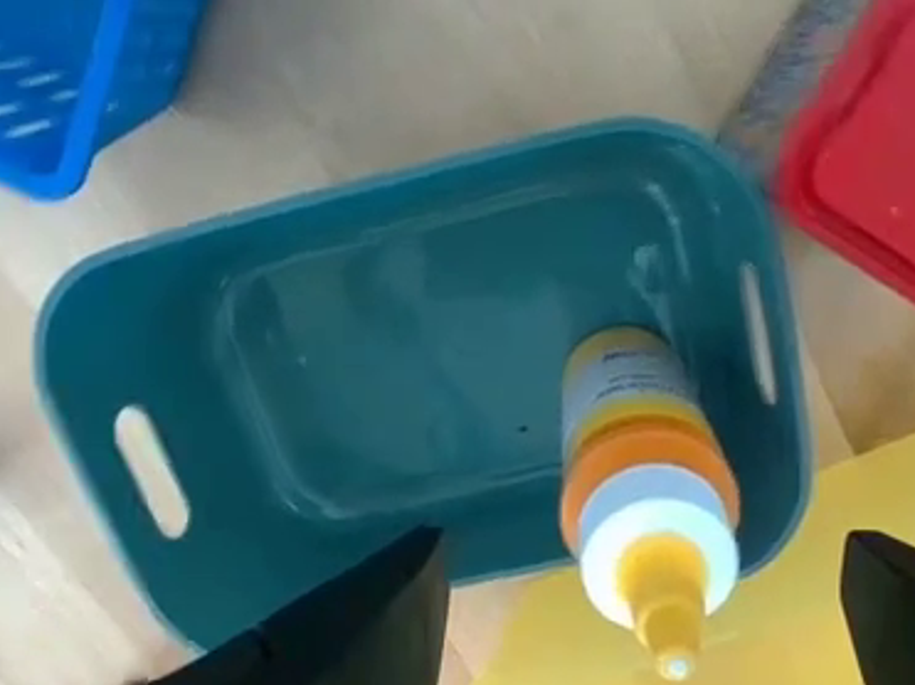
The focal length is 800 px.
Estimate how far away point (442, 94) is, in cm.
20.1
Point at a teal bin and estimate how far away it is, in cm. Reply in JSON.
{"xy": [289, 338], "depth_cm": 22.0}
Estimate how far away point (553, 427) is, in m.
0.230
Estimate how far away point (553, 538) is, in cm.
21.4
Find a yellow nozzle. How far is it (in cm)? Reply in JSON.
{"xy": [664, 590], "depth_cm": 12.6}
